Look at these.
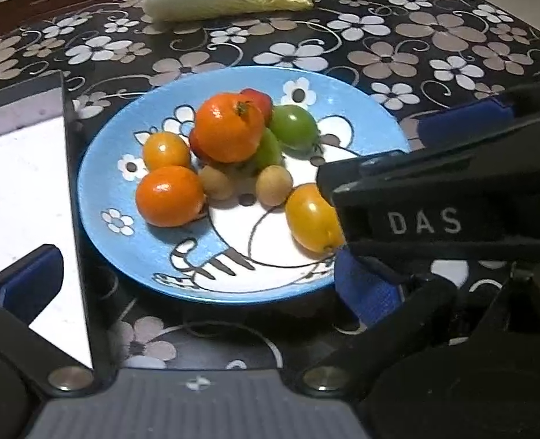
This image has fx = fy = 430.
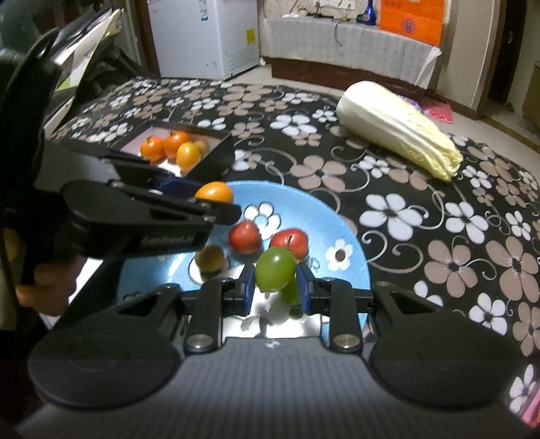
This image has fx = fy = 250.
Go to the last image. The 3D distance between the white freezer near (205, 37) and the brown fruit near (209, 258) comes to 1962mm.
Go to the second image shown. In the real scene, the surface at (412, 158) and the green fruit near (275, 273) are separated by 284mm, point to point.
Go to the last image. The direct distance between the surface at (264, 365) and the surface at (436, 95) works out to 2199mm.
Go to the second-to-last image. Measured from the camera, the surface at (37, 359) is 65mm away.
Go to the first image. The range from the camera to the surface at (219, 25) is 461mm.
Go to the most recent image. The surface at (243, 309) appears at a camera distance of 94mm.
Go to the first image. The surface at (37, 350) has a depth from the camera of 68mm.
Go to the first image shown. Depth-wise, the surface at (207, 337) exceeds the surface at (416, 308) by 132mm.
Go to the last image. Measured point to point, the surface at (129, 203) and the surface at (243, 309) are 76mm apart.
